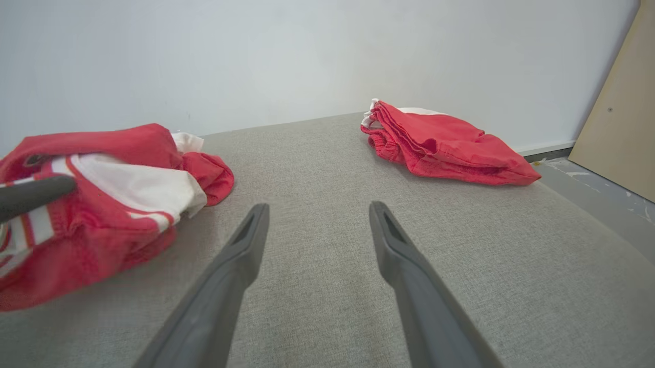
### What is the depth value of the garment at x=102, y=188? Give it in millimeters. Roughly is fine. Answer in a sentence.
The garment at x=102, y=188 sits about 164 mm away.

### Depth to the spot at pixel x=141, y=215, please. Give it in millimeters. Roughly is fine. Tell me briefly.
Roughly 167 mm from the viewpoint.

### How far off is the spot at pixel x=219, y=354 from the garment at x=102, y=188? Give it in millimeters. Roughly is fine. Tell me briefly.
Approximately 168 mm.

